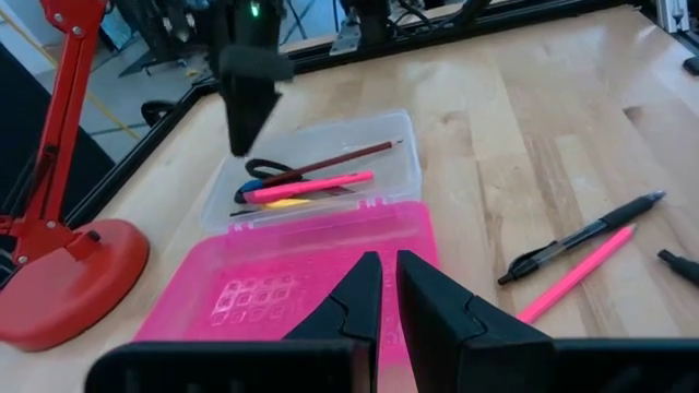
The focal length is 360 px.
**Question:** Does reaching the reddish pencil at (341,159) mean moving the hand left or right?
**Answer:** left

**Question:** Before grasping the pink pen at (308,189), should you move the gripper right?
**Answer:** no

**Question:** In the direction the gripper is pointing, how far off is the pink pen at (308,189) (millimeters)? Roughly is fine. Leave out the unit.
**Answer:** 253

